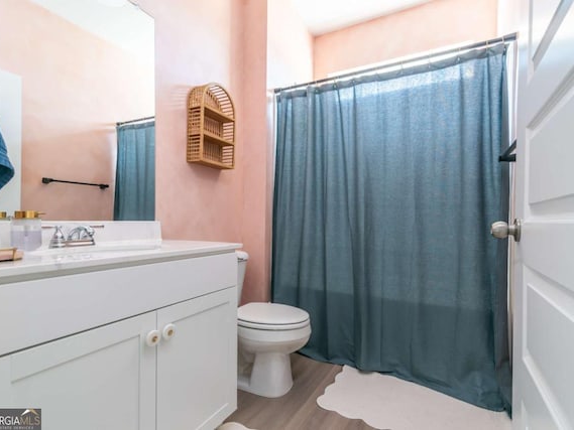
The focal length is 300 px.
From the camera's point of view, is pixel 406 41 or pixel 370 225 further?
pixel 406 41

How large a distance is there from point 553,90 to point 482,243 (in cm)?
123

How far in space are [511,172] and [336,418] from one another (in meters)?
1.46

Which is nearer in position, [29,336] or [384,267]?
[29,336]

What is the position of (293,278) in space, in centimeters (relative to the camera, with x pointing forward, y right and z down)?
(200, 4, 43)

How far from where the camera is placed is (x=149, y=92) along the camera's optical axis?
1.46 meters

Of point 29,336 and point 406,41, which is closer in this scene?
point 29,336

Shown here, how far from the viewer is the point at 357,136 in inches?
71.8

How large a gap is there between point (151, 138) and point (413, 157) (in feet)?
4.59

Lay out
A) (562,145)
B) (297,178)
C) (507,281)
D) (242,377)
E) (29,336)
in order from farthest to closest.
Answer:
(297,178) > (242,377) > (507,281) > (29,336) > (562,145)

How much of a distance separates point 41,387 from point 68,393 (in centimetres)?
6

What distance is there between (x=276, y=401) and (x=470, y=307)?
1.12 metres

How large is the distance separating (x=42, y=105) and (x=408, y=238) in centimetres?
175

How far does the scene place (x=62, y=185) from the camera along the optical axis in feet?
3.83

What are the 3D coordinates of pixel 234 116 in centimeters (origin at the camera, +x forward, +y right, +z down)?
(185, -32, -62)

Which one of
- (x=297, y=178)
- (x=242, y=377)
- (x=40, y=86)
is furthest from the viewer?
(x=297, y=178)

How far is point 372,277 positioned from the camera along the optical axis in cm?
177

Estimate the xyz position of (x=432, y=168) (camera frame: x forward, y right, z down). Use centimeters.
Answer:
(163, 82, -26)

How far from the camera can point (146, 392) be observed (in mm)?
917

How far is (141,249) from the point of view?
1.19 metres

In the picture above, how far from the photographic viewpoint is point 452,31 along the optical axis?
208 cm

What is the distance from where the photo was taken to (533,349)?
0.57 metres

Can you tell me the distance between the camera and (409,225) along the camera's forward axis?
5.47ft
